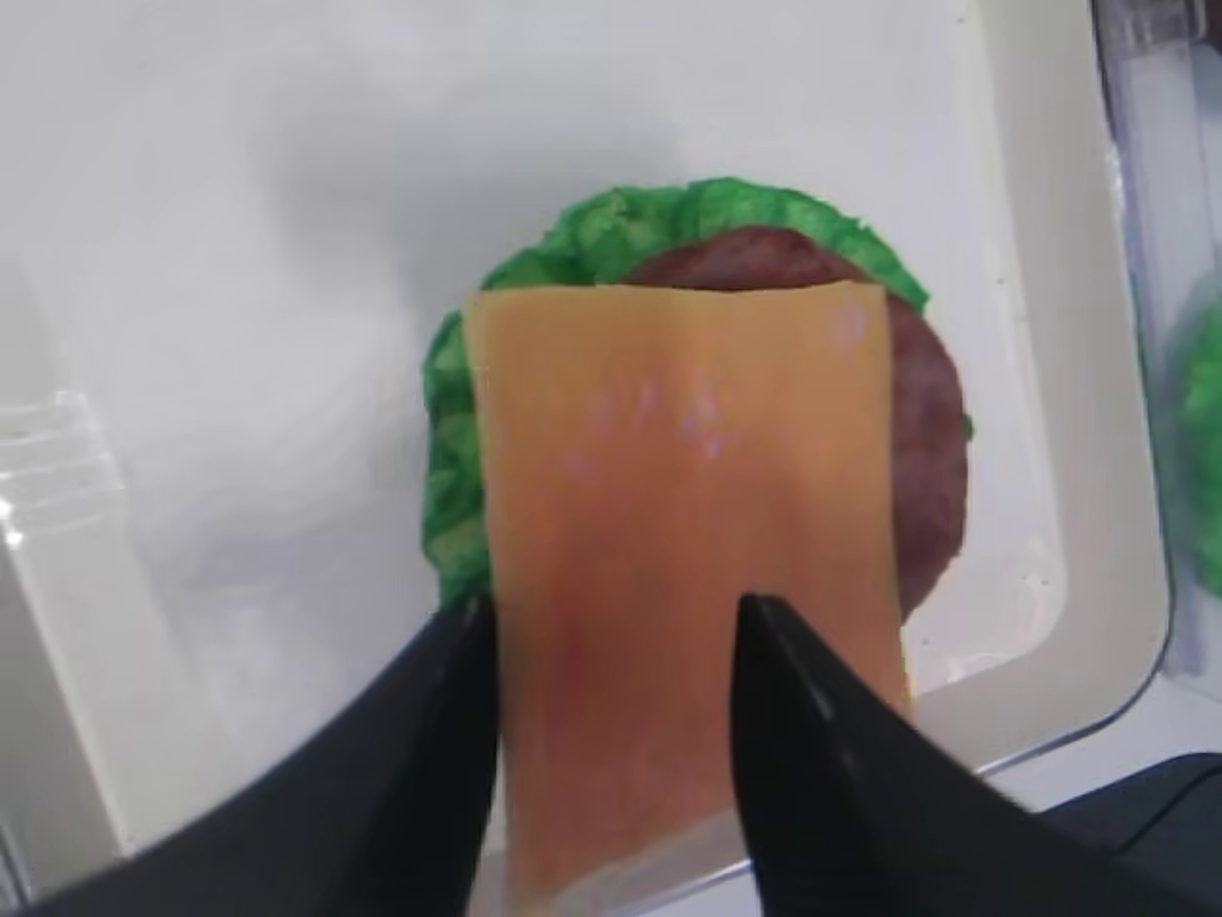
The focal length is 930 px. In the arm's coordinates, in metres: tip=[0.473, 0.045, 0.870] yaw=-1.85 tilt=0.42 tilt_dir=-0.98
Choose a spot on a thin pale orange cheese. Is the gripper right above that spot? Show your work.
Thin pale orange cheese: at (684, 444)
Spot straight below the gripper: (616, 627)
Offset right in the image ≈ 0.012 m
Offset up in the image ≈ 0.023 m
Image right, in the arm's axes = (cos(yaw), sin(yaw)) = (cos(-1.85), sin(-1.85)) = (-0.276, -0.961)
Image up, in the arm's axes = (-sin(yaw), cos(yaw)) = (0.961, -0.276)
Move = offset right * image right + offset up * image up = 0.012 * (-0.276, -0.961) + 0.023 * (0.961, -0.276) = (0.019, -0.018) m
New position = tip + move = (0.473, 0.045) + (0.019, -0.018) = (0.492, 0.027) m
Length of the move = sqrt(0.019^2 + (-0.018)^2) = 0.026 m
Lined up (within 0.02 m)? 0.026 >= 0.02, so no
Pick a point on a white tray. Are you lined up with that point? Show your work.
White tray: at (256, 191)
Spot straight below the gripper: (616, 627)
Offset right in the image ≈ -0.047 m
Offset up in the image ≈ 0.068 m
Image right, in the arm's axes = (cos(yaw), sin(yaw)) = (cos(-1.85), sin(-1.85)) = (-0.276, -0.961)
Image up, in the arm's axes = (-sin(yaw), cos(yaw)) = (0.961, -0.276)
Move = offset right * image right + offset up * image up = -0.047 * (-0.276, -0.961) + 0.068 * (0.961, -0.276) = (0.078, 0.026) m
New position = tip + move = (0.473, 0.045) + (0.078, 0.026) = (0.551, 0.071) m
Length of the move = sqrt(0.078^2 + 0.026^2) = 0.082 m
Lined up (within 0.02 m)? 0.082 >= 0.02, so no
